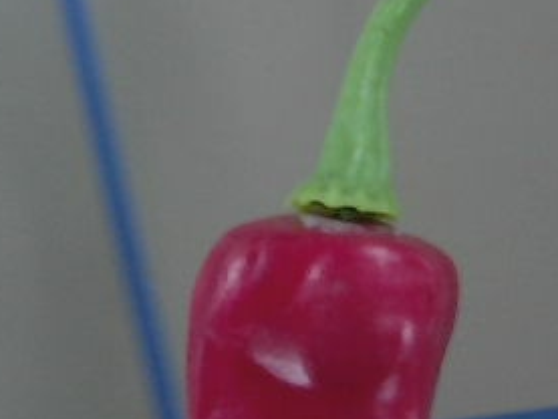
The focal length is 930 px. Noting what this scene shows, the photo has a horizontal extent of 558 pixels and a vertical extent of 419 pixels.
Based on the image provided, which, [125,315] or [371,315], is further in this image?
[125,315]

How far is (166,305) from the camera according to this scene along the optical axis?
317 millimetres

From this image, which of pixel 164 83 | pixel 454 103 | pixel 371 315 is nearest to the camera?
pixel 371 315

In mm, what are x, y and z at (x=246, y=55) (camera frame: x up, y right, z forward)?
(51, -11, 306)

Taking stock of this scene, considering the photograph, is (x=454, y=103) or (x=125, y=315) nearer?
(x=454, y=103)

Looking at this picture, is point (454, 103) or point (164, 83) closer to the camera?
point (454, 103)

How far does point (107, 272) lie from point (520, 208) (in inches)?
5.44

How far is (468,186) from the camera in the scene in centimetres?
29.2

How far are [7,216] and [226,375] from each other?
0.715ft

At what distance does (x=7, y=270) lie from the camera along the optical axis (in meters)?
0.332

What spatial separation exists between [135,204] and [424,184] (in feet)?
0.318

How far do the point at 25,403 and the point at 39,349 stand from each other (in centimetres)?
2.0

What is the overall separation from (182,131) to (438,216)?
8.8 centimetres

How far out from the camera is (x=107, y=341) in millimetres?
324

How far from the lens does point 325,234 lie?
13.6 cm

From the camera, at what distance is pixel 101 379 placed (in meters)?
0.325

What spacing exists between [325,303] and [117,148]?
0.201m

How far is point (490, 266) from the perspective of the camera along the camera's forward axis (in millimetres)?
292

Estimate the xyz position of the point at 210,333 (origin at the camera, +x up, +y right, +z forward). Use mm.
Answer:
(-18, -10, 135)

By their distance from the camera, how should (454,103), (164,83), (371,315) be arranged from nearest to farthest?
(371,315)
(454,103)
(164,83)

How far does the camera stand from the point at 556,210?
0.286m

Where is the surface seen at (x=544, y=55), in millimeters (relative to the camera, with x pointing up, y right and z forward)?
(47, 80, 285)

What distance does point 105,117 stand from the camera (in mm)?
319
